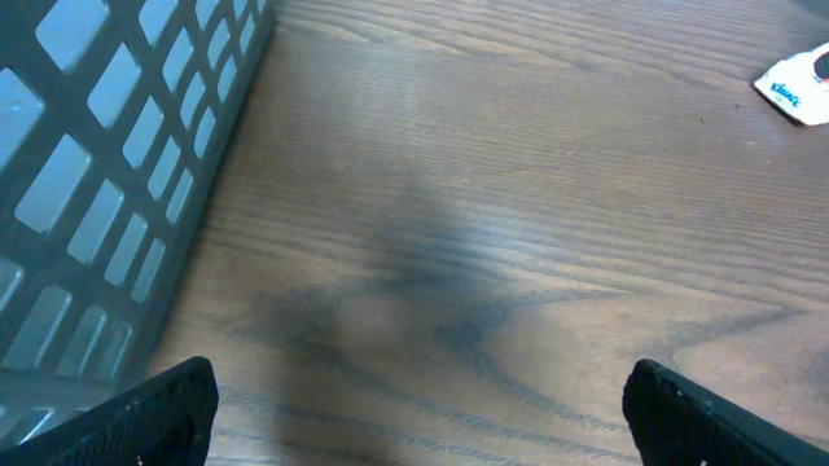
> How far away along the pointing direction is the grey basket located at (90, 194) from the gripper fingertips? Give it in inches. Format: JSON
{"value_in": 2.2}
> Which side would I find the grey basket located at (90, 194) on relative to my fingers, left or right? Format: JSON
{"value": "left"}
